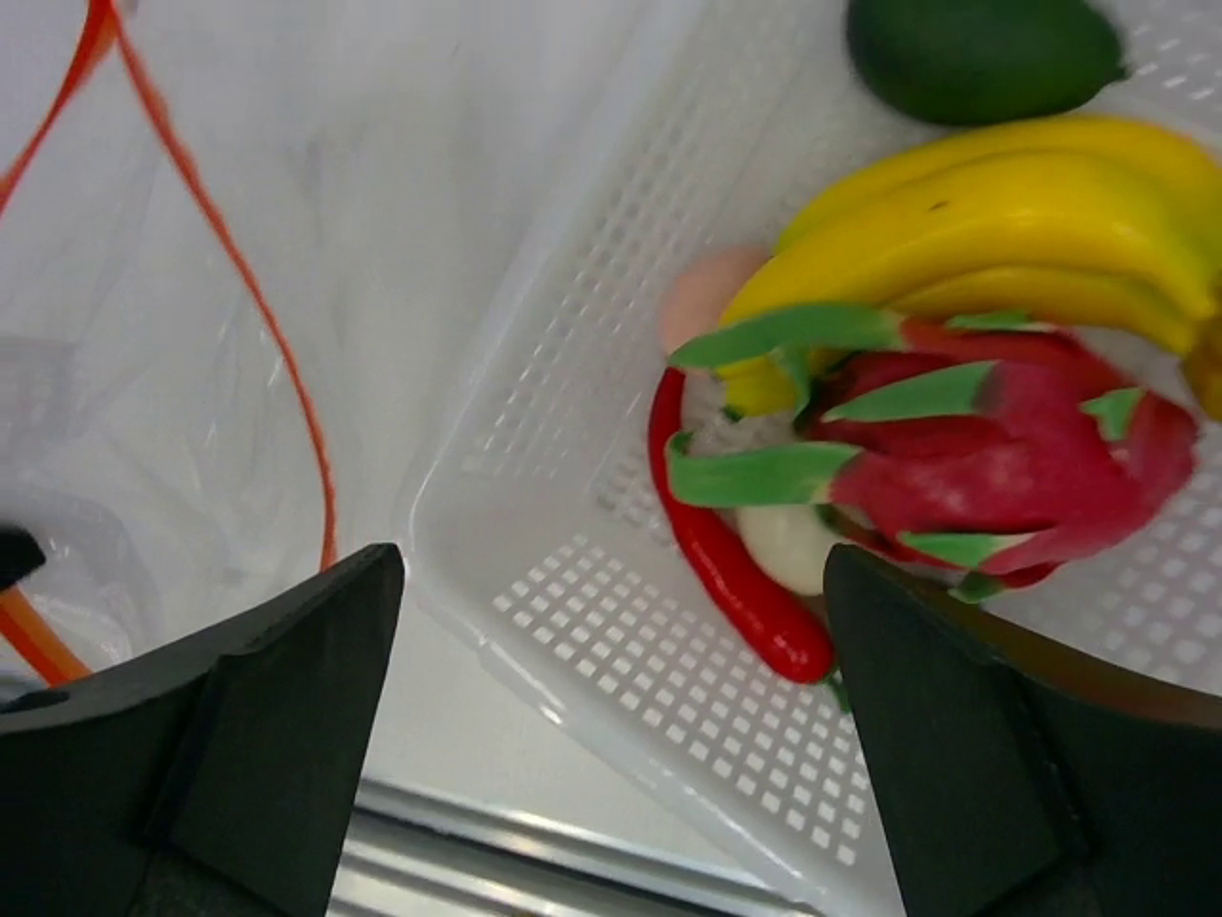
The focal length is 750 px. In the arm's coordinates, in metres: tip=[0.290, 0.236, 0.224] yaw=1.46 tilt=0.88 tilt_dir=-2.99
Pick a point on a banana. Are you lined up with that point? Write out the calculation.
Banana: pixel (1169, 157)
Going straight down, the gripper lands at: (714, 511)
Error right in the image ≈ 0.148 m
Error up in the image ≈ 0.118 m
Image right, in the arm's axes = (cos(yaw), sin(yaw)) = (cos(1.46), sin(1.46)) = (0.111, 0.994)
Image up, in the arm's axes = (-sin(yaw), cos(yaw)) = (-0.994, 0.111)
Move = error right × image right + error up × image up = 0.148 × (0.111, 0.994) + 0.118 × (-0.994, 0.111) = (-0.101, 0.160) m
New position = tip + move = (0.290, 0.236) + (-0.101, 0.160) = (0.189, 0.396) m
Length of the move = √((-0.101)² + 0.160²) = 0.189 m
Lined up (within 0.02 m)? 0.189 ≥ 0.02, so no
